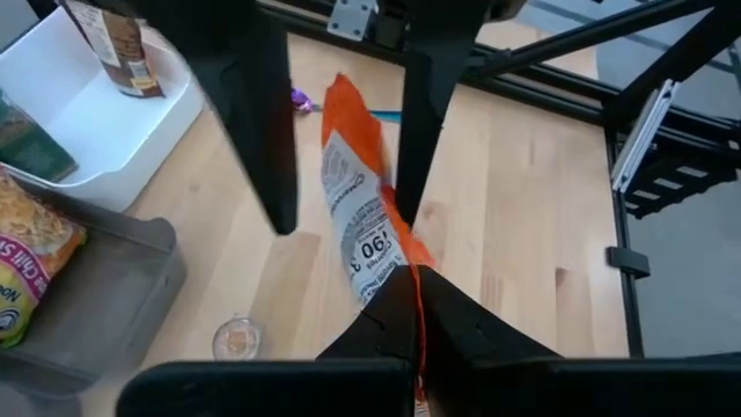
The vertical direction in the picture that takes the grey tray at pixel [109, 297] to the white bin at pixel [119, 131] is up.
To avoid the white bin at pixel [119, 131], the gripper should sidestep right.
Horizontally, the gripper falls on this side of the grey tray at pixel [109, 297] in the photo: right
